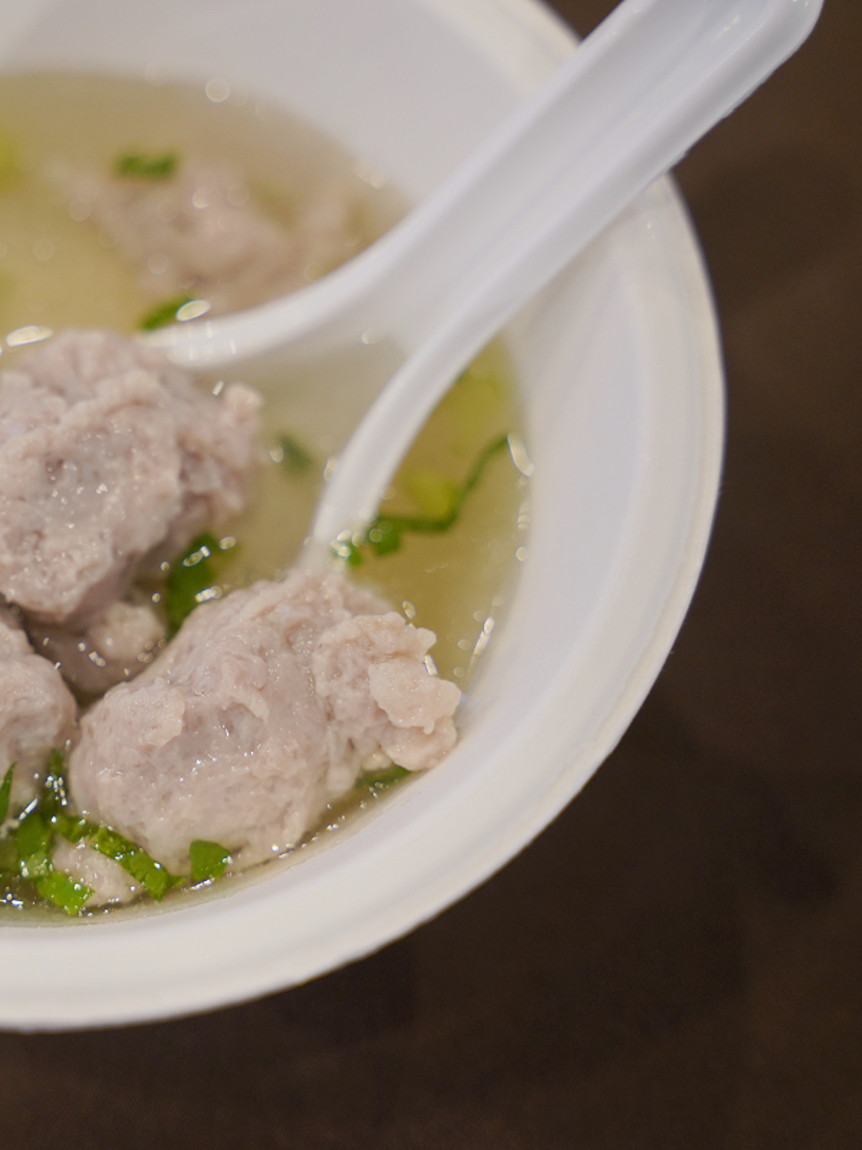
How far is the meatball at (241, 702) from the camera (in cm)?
38.1
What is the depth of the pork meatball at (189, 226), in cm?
42.0
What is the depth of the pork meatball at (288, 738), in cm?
38.1
